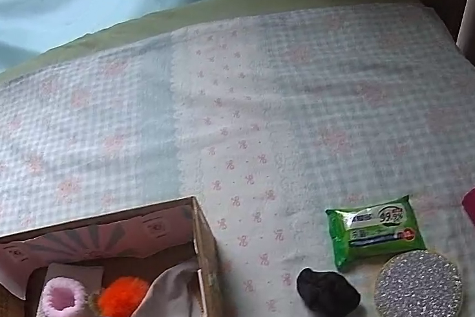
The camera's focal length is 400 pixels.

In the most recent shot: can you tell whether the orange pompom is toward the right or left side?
left
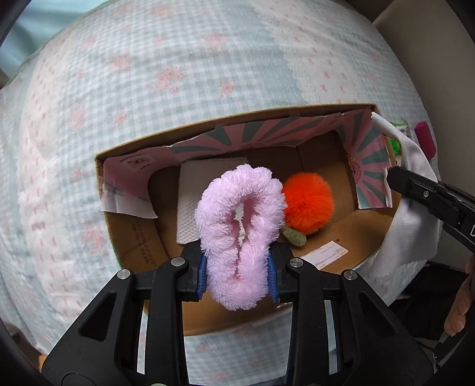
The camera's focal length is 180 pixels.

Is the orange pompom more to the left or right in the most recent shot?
right
